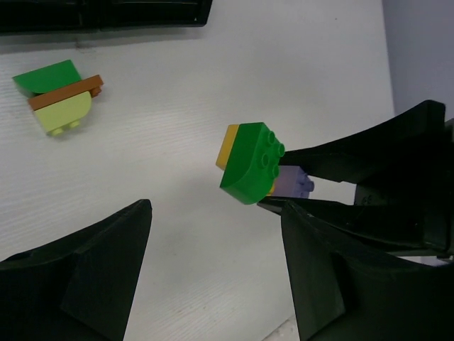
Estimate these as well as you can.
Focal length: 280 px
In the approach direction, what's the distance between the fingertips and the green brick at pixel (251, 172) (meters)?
0.027
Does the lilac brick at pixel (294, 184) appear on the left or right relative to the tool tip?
right
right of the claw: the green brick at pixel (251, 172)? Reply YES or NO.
YES
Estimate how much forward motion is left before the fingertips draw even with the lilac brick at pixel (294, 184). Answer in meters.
0.050
